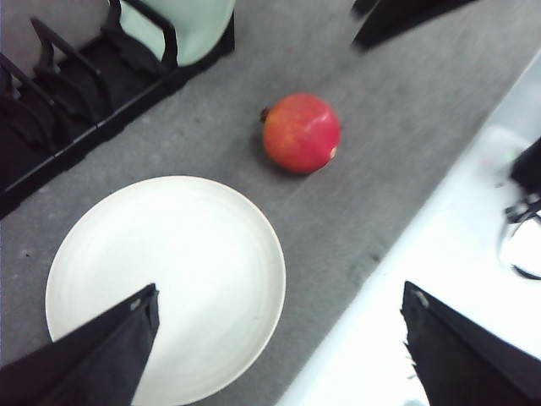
1. Looking at the pomegranate at [301, 131], how wide is it?
7.9 cm
